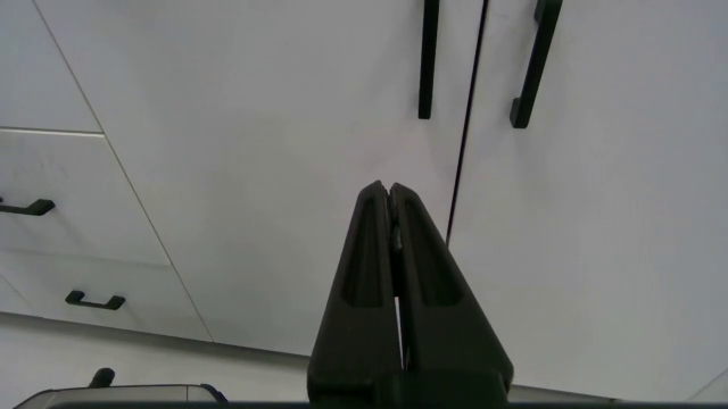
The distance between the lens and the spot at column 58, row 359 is 76.7 cm.
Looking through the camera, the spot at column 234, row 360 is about 73.8 cm away.
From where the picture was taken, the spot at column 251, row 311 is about 58.1 cm away.
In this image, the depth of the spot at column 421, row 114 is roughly 30.9 cm.
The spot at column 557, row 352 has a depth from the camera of 51.9 cm.
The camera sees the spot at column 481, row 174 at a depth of 35.9 cm.
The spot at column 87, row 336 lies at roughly 79.7 cm from the camera.
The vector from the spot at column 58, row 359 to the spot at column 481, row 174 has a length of 91.3 cm.
